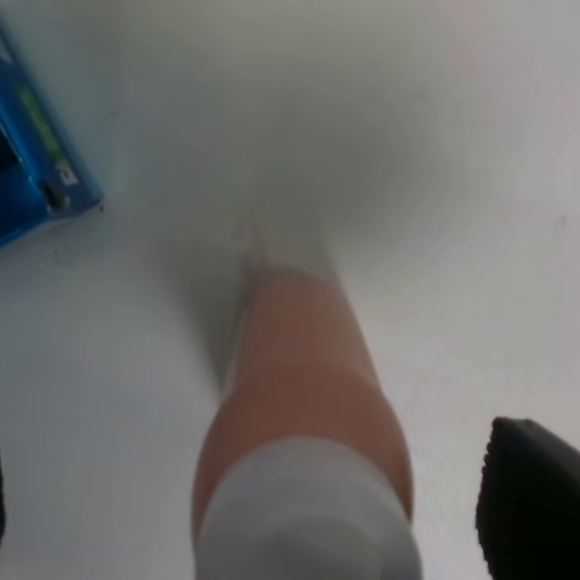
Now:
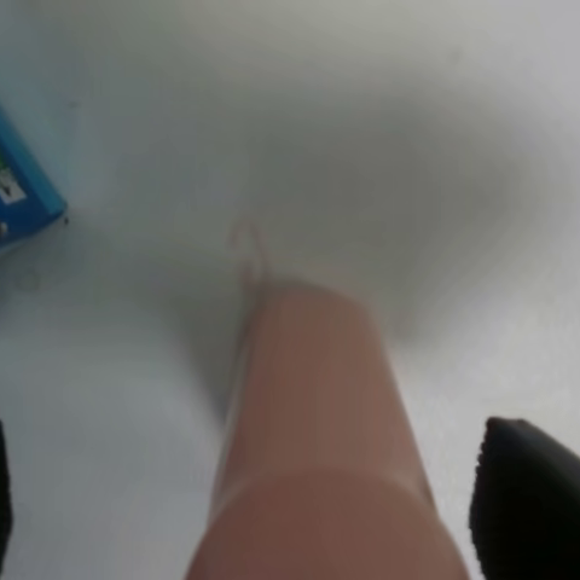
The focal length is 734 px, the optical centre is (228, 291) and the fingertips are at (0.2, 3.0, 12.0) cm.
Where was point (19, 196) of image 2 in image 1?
[74, 180]
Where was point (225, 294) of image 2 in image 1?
[226, 276]
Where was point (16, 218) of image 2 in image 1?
[73, 196]
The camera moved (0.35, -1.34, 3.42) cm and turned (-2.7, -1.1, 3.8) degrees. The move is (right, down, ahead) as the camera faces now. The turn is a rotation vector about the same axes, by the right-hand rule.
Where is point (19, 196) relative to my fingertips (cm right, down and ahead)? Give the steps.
Same point in image 1: (74, 180)
Lens distortion: small
With the camera's turn undone = (74, 180) rotated by (2.7, 1.1, -3.8) degrees = (79, 155)
Shift in x = 79 - 19 = 60 px
Pixels from centre = 79 - 228 = -149 px
Depth = (focal length · move right - pixels from centre · move ahead) / shift = (734 · 0.35 - (-149) · 3.42) / 60 = (256.9 - (-509.58)) / 60 = 766.48 / 60 = 12.8 cm
Right of the camera = (x - centre x) · depth / focal length = (19 - 228) · 12.8 / 734 = -3.6 cm
Down from the camera = (y - centre y) · depth / focal length = (196 - 291) · 12.8 / 734 = -1.7 cm
From the fingertips = (right, down, depth) - fingertips = (-3.6, -1.7, 12.8) - (0.2, 3.0, 12.0) = (-3.8, -4.7, 0.8) cm
Would the fingertips close on that exact spot? no
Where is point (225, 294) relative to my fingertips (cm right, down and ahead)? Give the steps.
Same point in image 1: (226, 276)
Lens distortion: small
With the camera's turn undone = (226, 276) rotated by (2.7, 1.1, -3.8) degrees = (238, 241)
Shift in y = 241 - 294 = -53 px
Pixels from centre = 241 - 291 = -50 px
Depth = (focal length · move down - pixels from centre · move ahead) / shift = (734 · (-1.34) - (-50) · 3.42) / (-53) = (-983.56 - (-171)) / (-53) = -812.56 / (-53) = 15.3 cm
Right of the camera = (x - centre x) · depth / focal length = (225 - 228) · 15.3 / 734 = -0.1 cm
Down from the camera = (y - centre y) · depth / focal length = (294 - 291) · 15.3 / 734 = 0.1 cm
From the fingertips = (right, down, depth) - fingertips = (-0.1, 0.1, 15.3) - (0.2, 3.0, 12.0) = (-0.3, -2.9, 3.3) cm
Would the fingertips close on that exact spot? no
